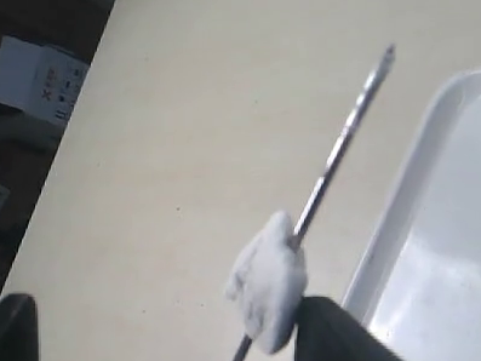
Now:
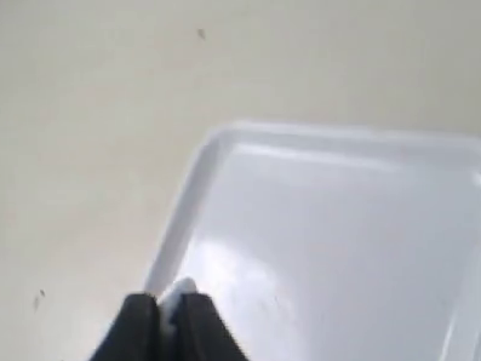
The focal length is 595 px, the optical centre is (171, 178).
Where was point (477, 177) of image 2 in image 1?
out of view
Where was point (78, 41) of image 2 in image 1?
[294, 1]
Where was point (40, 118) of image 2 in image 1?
[255, 76]
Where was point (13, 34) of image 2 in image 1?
[226, 0]
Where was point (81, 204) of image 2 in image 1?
[300, 155]
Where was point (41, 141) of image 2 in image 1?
[257, 98]
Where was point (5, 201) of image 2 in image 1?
[221, 154]
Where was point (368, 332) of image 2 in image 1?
out of view
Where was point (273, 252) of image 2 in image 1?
out of view
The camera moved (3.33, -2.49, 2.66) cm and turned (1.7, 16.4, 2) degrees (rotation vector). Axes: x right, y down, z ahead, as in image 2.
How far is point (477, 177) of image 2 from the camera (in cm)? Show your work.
In image 1: out of view, so can't triangulate
Estimated depth ≈ 27.6 cm
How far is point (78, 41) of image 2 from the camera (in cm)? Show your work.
In image 1: (294, 1)
Lens distortion: small
With the camera's turn undone = (294, 1) rotated by (-1.7, -16.4, -2) degrees = (116, 22)
Shift in x = 116 - 78 = 38 px
Pixels from centre = 116 - 171 = -55 px
Depth = (focal length * move right - pixels from centre * move ahead) / shift = (595 * 3.33 - (-55) * 2.66) / 38 = (1981.35 - (-146.3)) / 38 = 2127.65 / 38 = 56.0 cm
